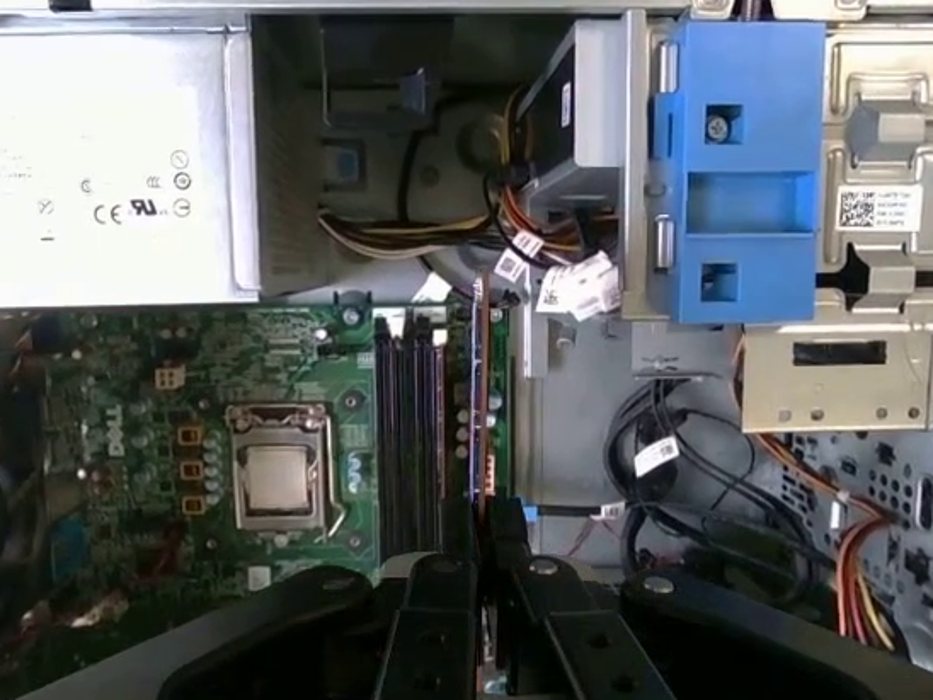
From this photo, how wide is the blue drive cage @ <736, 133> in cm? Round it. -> roughly 4cm
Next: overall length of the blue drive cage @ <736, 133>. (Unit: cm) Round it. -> roughly 8cm
